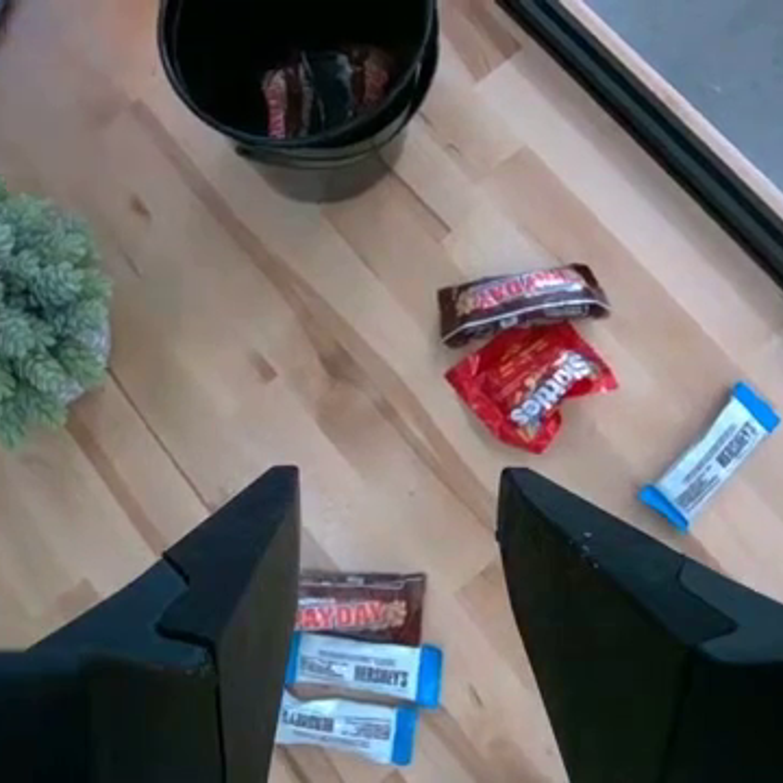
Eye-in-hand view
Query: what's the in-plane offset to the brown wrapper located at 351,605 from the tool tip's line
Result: Shift 1.0 centimetres left and 20.1 centimetres down.
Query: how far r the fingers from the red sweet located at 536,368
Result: About 33.0 centimetres from the red sweet located at 536,368.
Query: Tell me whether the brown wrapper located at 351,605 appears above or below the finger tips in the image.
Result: In the image, the brown wrapper located at 351,605 is below the finger tips.
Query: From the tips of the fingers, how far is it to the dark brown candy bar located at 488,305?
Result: About 32.7 centimetres straight-line.
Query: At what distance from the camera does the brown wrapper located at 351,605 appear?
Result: Roughly 40.0 centimetres from the viewpoint.
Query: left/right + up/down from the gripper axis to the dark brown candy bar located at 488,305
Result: To center the dark brown candy bar located at 488,305 on the tool axis, the gripper moves 7.1 centimetres right and 4.8 centimetres down.
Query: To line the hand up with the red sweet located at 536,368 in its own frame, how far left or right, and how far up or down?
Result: To center the red sweet located at 536,368 on the tool axis, the gripper moves 10.0 centimetres right and 8.3 centimetres down.
